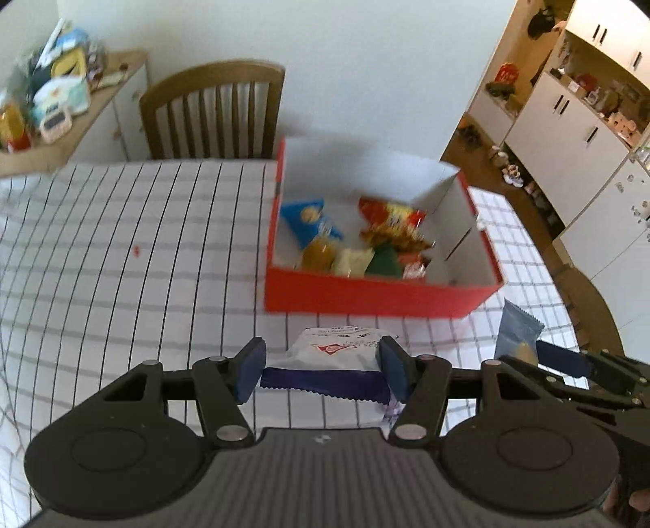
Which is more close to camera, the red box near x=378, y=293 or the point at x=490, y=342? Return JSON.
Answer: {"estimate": "red box near x=378, y=293"}
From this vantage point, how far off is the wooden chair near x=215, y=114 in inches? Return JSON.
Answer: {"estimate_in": 33}
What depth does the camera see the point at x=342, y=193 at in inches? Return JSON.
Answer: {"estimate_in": 19}
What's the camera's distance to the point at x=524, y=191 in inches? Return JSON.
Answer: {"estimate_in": 84}
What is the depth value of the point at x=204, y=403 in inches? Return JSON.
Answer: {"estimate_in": 3}
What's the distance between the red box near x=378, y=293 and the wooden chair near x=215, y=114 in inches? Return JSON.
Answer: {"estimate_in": 33}
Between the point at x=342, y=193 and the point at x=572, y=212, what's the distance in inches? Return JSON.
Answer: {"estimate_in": 83}
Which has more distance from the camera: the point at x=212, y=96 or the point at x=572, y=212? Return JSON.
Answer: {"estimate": "point at x=572, y=212"}
